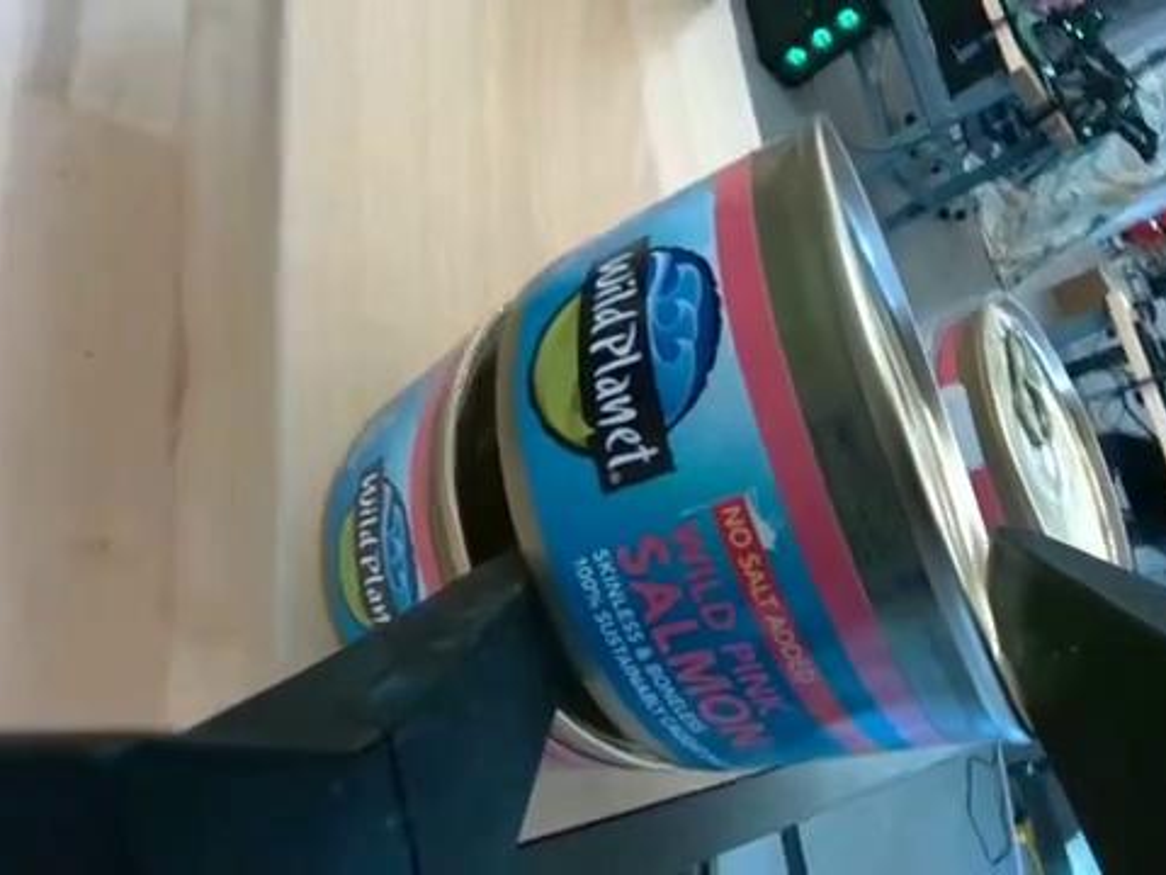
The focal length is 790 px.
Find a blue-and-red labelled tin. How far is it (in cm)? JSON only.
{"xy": [683, 543], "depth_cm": 8.6}
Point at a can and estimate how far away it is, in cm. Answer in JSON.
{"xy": [742, 506], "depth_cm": 8.3}
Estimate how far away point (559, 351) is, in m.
0.097
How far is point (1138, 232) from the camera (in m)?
3.713
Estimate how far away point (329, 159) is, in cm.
16.7
